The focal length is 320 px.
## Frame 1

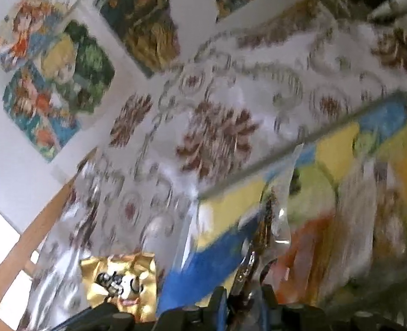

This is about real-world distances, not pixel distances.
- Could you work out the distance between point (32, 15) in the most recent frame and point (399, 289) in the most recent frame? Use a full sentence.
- The 3D distance between point (32, 15) in the most recent frame and point (399, 289) in the most recent frame comes to 130.3 cm.
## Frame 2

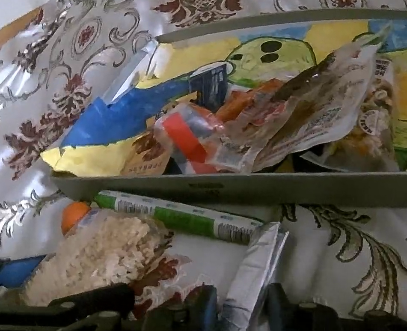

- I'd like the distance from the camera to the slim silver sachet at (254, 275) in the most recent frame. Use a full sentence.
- The camera is separated from the slim silver sachet at (254, 275) in the most recent frame by 15.2 cm.
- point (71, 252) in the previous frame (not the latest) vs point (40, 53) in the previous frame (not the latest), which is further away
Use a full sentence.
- Between point (71, 252) in the previous frame (not the latest) and point (40, 53) in the previous frame (not the latest), the one lying at greater depth is point (40, 53) in the previous frame (not the latest).
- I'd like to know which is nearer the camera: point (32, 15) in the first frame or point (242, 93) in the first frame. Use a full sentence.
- Checking point (32, 15) in the first frame against point (242, 93) in the first frame, the one with less depth is point (242, 93) in the first frame.
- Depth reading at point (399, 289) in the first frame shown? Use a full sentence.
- The z-distance from the camera to point (399, 289) in the first frame shown is 18.7 cm.
